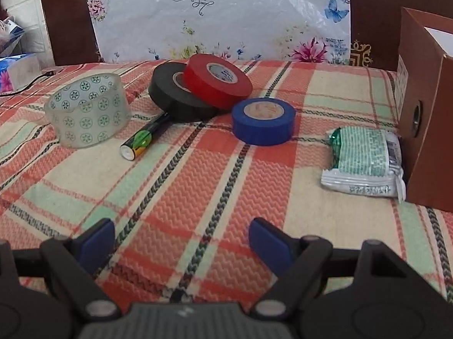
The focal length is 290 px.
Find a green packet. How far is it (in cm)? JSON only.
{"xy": [365, 167], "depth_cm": 15.6}
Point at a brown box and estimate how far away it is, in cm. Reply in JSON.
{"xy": [429, 95], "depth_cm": 11.8}
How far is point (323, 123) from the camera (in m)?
0.238
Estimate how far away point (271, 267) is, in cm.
11.1
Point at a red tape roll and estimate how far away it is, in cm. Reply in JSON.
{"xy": [211, 78], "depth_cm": 26.2}
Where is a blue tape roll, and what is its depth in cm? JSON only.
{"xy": [262, 122], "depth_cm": 22.1}
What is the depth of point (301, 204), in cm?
16.6
